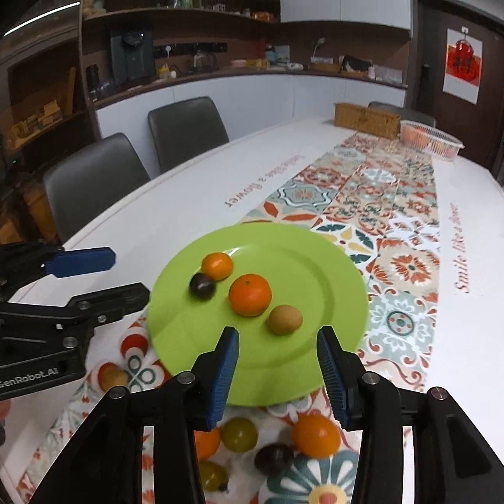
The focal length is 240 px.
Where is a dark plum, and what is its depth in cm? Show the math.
Position in the image: (201, 287)
Edges: (190, 280), (213, 295)
Size in pixels = sqrt((213 - 190)**2 + (295 - 280)**2) = 27 px
Physical size ~ 2.8 cm
Depth = focal length * physical size / size in pixels = 240 * 2.8 / 27 = 24.9 cm
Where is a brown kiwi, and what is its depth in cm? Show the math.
Position in the image: (284, 319)
Edges: (272, 332), (296, 308)
Size in pixels = sqrt((296 - 272)**2 + (332 - 308)**2) = 34 px
Physical size ~ 3.0 cm
Depth = focal length * physical size / size in pixels = 240 * 3.0 / 34 = 21.2 cm
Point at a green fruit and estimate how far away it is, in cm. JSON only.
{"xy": [239, 434], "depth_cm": 13.6}
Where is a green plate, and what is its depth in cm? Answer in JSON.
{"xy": [313, 265], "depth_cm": 26.4}
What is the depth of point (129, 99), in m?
0.646
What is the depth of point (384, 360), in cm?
19.4
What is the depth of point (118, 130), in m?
0.681
